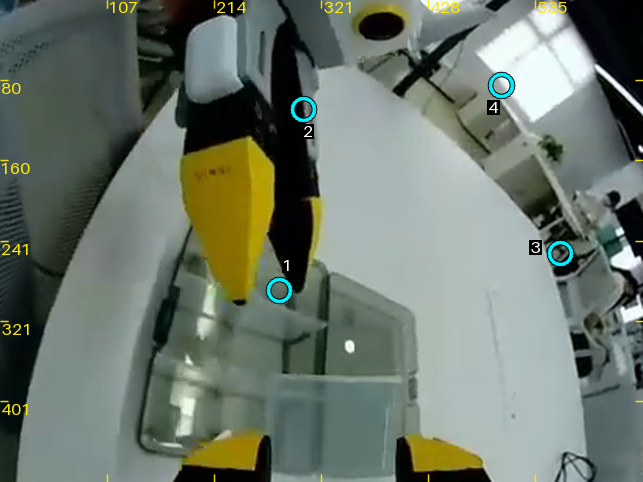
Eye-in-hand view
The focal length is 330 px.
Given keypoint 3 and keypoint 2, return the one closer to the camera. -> keypoint 2
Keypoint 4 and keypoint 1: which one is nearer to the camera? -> keypoint 1
